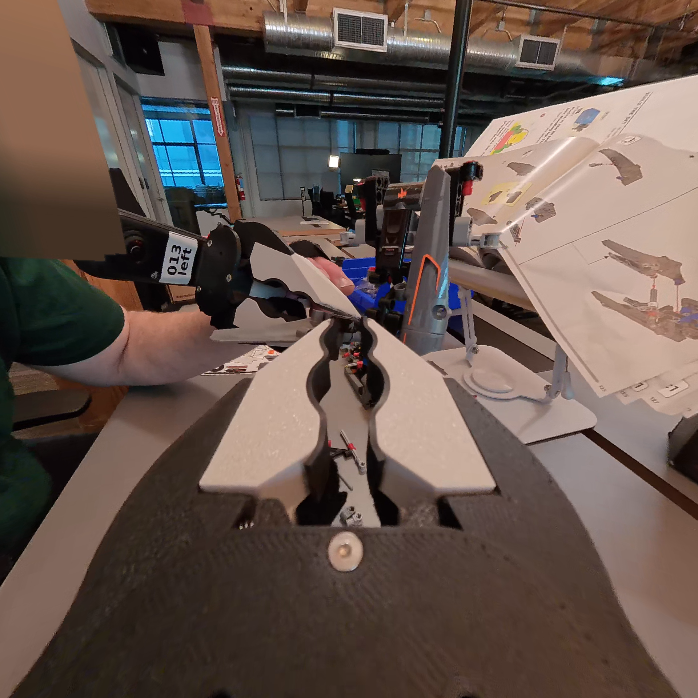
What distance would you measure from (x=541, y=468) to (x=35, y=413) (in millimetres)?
708

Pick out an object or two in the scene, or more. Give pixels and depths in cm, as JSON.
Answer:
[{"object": "open instruction booklet", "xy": [604, 245], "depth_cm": 26.5}, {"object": "stand", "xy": [529, 408], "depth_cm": 39.9}, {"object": "dark grey Lego model", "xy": [423, 272], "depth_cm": 15.9}]

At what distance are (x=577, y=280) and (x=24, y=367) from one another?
9.183ft

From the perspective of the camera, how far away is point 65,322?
0.326 meters

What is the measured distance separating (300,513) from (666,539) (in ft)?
1.051

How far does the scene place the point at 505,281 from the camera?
333 mm

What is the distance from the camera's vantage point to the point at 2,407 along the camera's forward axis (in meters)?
0.269

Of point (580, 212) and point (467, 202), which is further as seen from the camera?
point (467, 202)

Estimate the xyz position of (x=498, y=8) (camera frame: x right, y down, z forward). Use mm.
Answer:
(1986, -4503, 3878)

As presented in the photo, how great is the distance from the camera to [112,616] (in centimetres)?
4.3

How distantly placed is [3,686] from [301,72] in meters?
6.380

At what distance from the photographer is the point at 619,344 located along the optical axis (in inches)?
9.35

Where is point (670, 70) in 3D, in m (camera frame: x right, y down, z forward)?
(5.226, -4.528, 4.759)

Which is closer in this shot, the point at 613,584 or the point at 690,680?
the point at 690,680

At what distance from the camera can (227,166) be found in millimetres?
4365

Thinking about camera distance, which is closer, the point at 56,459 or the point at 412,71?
the point at 56,459

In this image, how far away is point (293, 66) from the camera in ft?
14.892

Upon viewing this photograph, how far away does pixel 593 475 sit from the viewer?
0.310 metres
